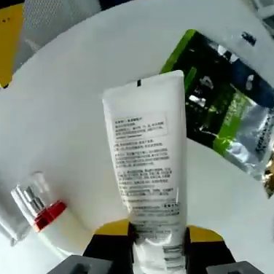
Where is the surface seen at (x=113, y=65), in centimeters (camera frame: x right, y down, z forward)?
(-2.6, -7.2, 14.3)

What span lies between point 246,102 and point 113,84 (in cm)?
14.2

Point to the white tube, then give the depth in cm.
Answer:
(145,167), 8.8 cm

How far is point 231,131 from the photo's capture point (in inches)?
5.39

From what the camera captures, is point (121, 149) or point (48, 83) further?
point (48, 83)

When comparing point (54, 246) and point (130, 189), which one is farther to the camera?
point (54, 246)

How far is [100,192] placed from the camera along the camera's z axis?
0.469 ft

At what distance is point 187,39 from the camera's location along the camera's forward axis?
0.14 m

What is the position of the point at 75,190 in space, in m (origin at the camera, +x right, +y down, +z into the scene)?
(-0.065, 0.053, 0.144)

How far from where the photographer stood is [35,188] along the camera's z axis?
0.12 m

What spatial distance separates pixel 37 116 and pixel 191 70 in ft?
0.56

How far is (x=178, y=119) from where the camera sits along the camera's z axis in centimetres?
8.6

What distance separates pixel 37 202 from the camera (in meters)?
0.12

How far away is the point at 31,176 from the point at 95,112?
10.8 centimetres

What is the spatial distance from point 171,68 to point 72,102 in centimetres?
10.3

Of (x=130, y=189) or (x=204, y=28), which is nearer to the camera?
(x=130, y=189)

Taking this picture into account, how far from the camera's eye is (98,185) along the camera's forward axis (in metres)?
0.14

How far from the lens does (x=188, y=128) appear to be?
0.454 feet
